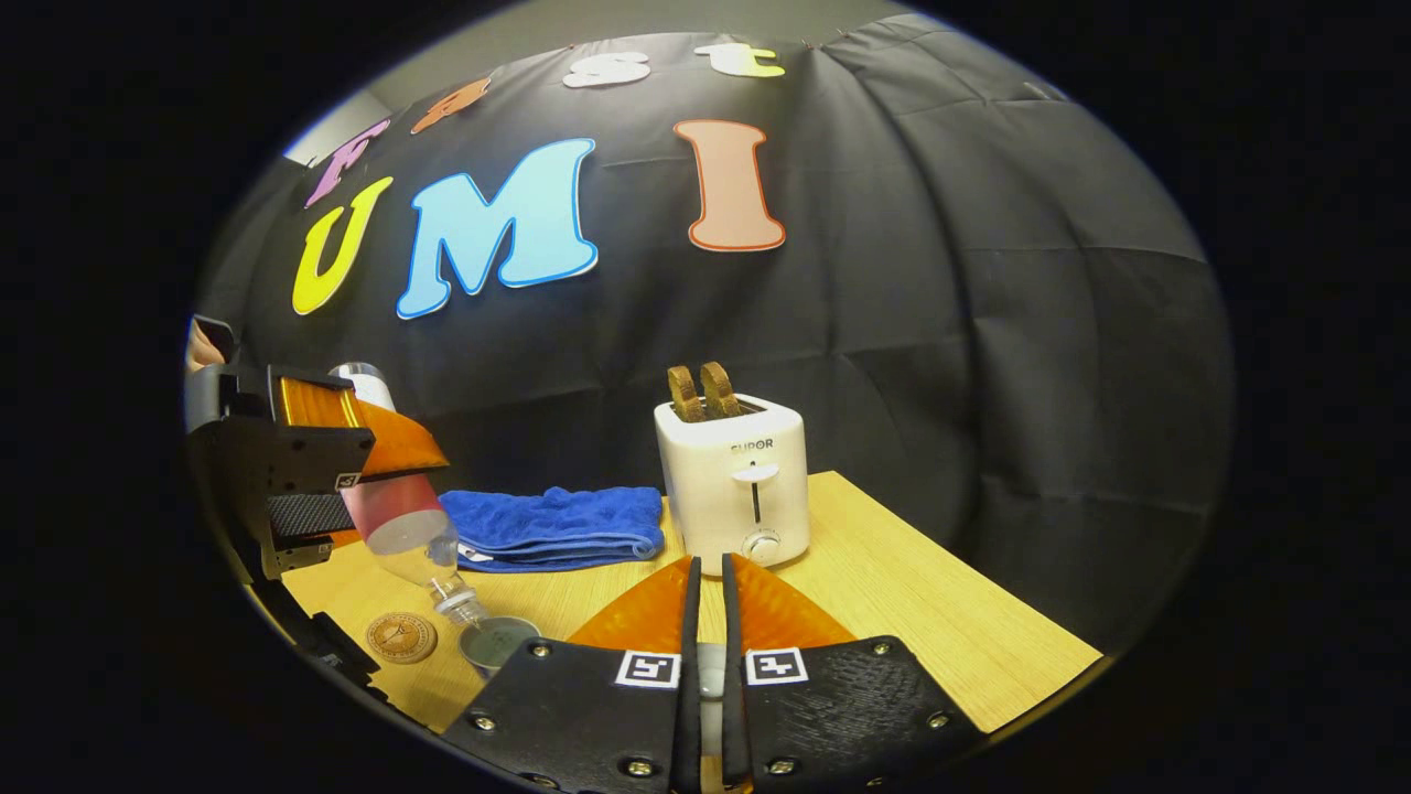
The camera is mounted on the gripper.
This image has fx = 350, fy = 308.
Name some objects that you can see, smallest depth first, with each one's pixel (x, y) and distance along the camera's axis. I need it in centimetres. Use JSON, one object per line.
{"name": "white toaster", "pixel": [738, 484], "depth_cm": 27.8}
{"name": "blue towel", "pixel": [557, 529], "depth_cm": 37.2}
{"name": "blue letter M", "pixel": [539, 196], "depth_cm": 41.4}

